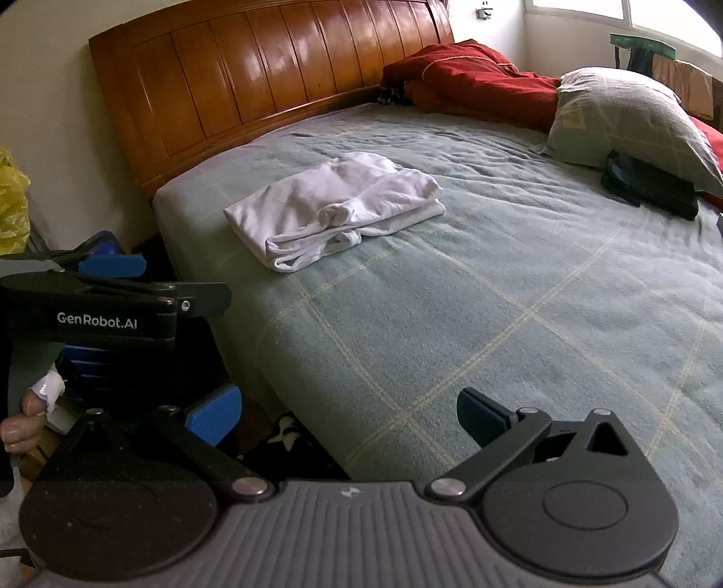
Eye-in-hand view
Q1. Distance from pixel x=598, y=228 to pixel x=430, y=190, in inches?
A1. 9.5

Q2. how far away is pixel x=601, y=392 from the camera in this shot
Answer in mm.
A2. 203

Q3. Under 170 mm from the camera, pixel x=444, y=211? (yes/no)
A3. no

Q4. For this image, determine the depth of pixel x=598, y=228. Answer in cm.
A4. 35.7

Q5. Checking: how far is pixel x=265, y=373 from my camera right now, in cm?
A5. 32.0

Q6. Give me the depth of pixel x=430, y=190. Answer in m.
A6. 0.405

